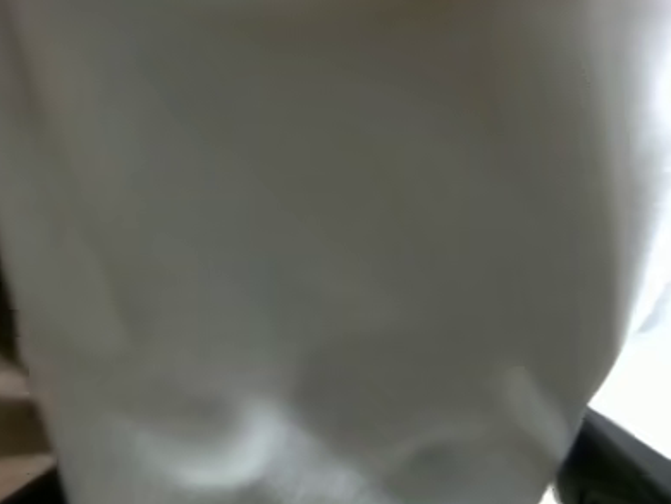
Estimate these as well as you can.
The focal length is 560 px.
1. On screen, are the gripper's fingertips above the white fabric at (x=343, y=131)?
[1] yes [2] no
2
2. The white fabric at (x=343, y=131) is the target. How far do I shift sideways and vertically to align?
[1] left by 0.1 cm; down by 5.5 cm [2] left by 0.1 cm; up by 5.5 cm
2
